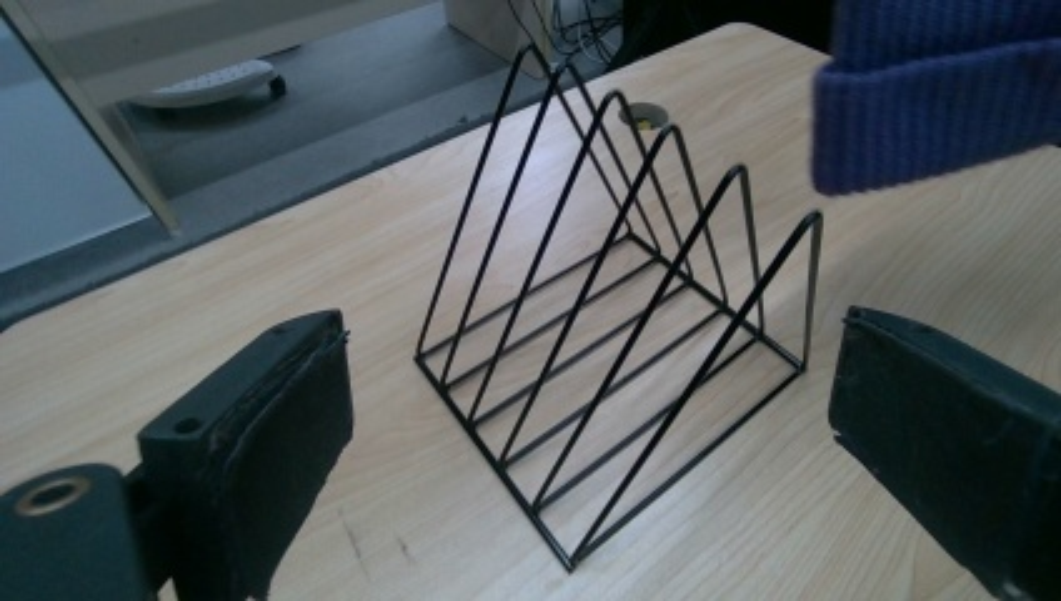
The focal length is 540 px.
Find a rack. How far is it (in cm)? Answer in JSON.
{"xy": [594, 334], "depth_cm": 36.0}
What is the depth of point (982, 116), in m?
0.23
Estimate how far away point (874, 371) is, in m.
0.08
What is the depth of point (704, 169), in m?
0.47
